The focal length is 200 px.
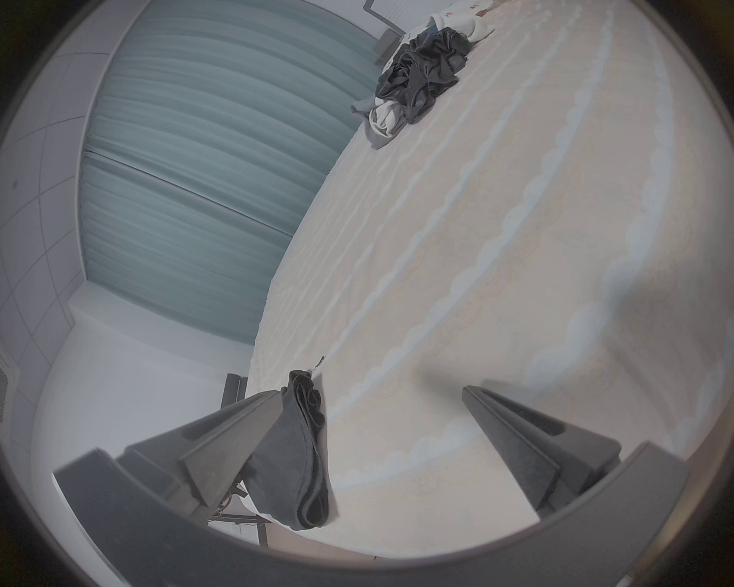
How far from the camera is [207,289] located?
1.700 metres

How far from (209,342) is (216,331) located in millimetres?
172

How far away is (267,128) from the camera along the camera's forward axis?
1.059 m

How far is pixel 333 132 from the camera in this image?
3.885ft

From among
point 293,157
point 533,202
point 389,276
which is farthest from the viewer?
point 293,157

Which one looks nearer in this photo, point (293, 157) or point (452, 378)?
point (452, 378)

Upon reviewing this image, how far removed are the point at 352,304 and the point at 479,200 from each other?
0.177 meters

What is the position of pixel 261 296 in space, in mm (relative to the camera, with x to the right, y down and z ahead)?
(-1108, 30, 1942)

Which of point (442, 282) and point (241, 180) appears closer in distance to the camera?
point (442, 282)

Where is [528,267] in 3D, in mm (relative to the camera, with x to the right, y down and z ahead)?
(92, -15, 92)

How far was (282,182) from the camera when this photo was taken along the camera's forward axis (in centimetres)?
133.5

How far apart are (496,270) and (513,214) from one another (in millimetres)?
42

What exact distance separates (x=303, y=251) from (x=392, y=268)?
1.874 ft

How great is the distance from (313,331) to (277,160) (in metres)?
1.495

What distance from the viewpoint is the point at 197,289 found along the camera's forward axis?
65.13 inches

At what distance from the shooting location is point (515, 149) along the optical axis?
4.49 inches

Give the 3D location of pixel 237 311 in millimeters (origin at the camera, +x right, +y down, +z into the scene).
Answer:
(-1444, 194, 1972)

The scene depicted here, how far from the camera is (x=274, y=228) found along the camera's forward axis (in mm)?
1541

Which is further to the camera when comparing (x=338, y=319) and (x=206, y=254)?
(x=206, y=254)

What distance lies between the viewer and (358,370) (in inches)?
7.41

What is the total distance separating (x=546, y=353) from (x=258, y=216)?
1816 mm

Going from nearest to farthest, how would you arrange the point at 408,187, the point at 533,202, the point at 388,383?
1. the point at 533,202
2. the point at 388,383
3. the point at 408,187

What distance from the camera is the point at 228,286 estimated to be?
1759 mm
